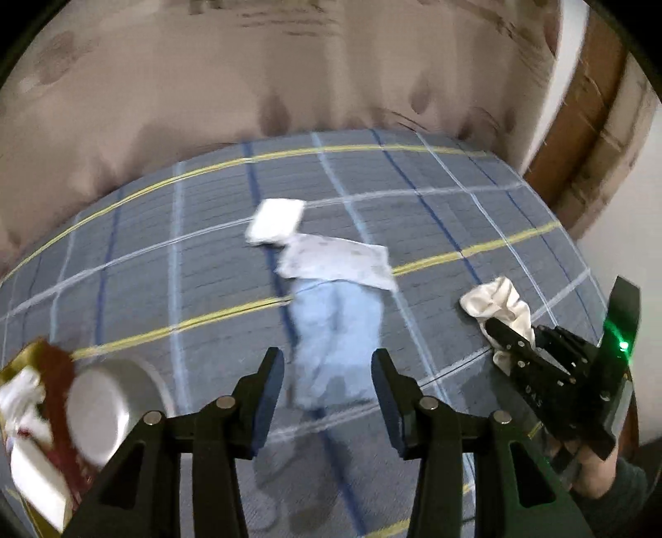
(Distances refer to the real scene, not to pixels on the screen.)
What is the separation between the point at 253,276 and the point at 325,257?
0.071 metres

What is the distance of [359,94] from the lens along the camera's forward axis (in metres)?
0.321

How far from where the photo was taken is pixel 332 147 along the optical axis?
34.2cm

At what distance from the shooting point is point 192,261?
0.776 ft

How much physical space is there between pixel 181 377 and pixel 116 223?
0.247m

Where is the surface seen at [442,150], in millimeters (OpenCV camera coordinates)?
(221, -256, 398)

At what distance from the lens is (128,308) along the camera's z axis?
203mm

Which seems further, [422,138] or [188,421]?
[422,138]

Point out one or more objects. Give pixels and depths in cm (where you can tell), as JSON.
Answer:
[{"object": "blue towel", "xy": [335, 331], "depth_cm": 21.0}, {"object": "printed tissue packet", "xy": [337, 259], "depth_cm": 23.0}, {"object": "metal bowl", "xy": [108, 406]}, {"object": "cream cloth", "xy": [501, 302], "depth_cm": 20.2}, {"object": "plaid bedcover", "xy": [166, 257], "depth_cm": 23.6}]

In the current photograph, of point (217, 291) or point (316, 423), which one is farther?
point (217, 291)

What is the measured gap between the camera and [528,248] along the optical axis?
29.0 centimetres

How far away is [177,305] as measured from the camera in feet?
0.693

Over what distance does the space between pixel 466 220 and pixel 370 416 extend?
27.8 centimetres

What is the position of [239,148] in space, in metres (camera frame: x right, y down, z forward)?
(-0.127, -0.199, 0.316)

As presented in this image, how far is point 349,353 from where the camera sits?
0.662 ft

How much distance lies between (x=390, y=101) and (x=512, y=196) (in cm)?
27.9

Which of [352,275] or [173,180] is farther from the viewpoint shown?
[173,180]

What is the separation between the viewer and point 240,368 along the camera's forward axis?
18.8cm
